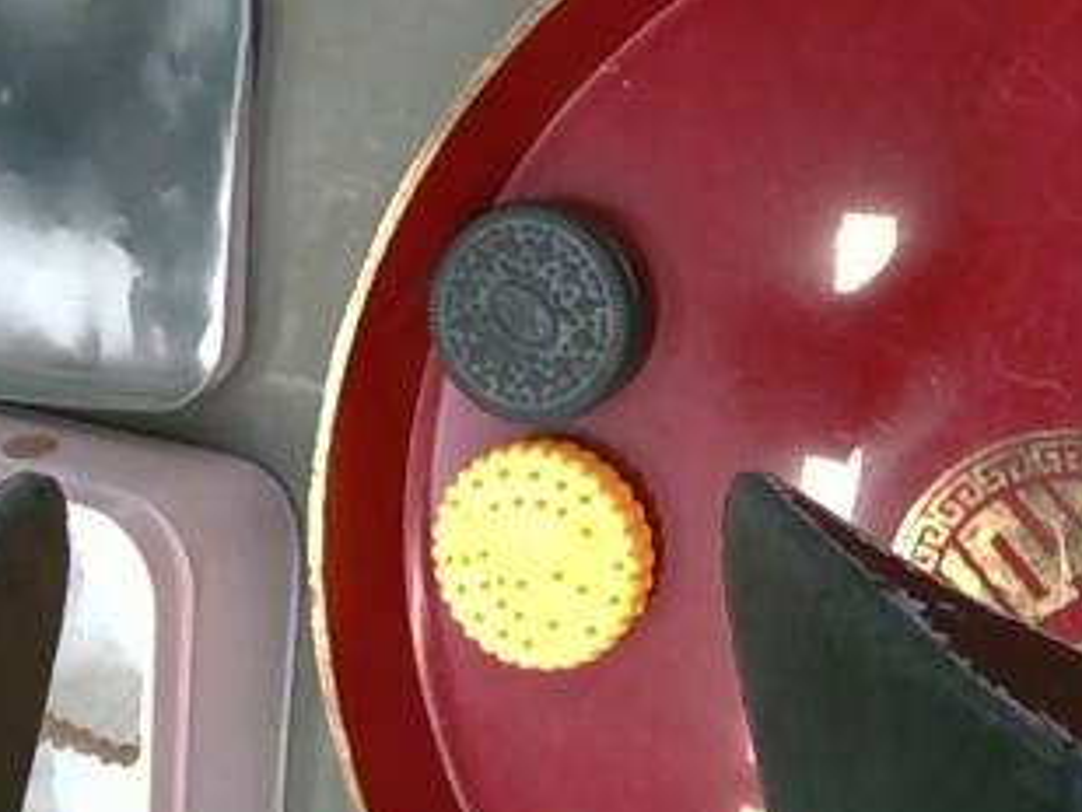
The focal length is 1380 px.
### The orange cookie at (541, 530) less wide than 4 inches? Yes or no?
Yes

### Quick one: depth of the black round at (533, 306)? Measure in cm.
Approx. 27.7 centimeters

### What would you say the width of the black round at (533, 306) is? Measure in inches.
Approx. 1.7 inches

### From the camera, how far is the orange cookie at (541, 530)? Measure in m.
Approx. 0.283 meters

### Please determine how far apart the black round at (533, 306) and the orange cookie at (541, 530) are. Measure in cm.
Approx. 4.7 centimeters

